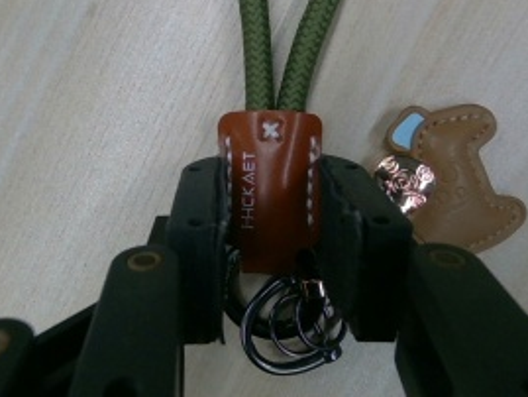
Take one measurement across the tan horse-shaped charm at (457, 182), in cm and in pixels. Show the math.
Actual size: about 3.8 cm
Opposite edges: (433, 111), (480, 250)
Size in pixels = sqrt((480 - 433)^2 + (250 - 111)^2) = 147 px
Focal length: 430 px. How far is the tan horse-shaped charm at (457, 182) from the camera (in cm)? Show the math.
Depth = focal length * actual size / size in pixels = 430 * 3.8 / 147 = 11.1 cm
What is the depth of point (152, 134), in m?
0.12
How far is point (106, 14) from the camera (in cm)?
11.4
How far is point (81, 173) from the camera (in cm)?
11.6
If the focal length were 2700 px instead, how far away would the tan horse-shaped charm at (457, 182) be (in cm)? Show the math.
Depth = focal length * actual size / size in pixels = 2700 * 3.8 / 147 = 69.8 cm
